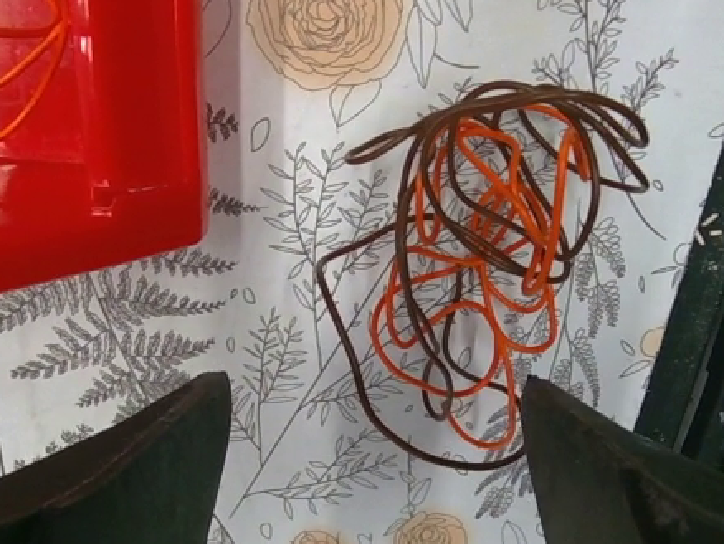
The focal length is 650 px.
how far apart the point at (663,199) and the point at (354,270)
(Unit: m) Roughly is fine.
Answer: approximately 0.09 metres
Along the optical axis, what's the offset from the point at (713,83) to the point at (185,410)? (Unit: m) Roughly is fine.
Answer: approximately -0.06 metres
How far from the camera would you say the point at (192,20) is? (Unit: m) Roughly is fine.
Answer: approximately 0.14 metres
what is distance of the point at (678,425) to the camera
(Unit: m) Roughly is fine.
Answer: approximately 0.22 metres
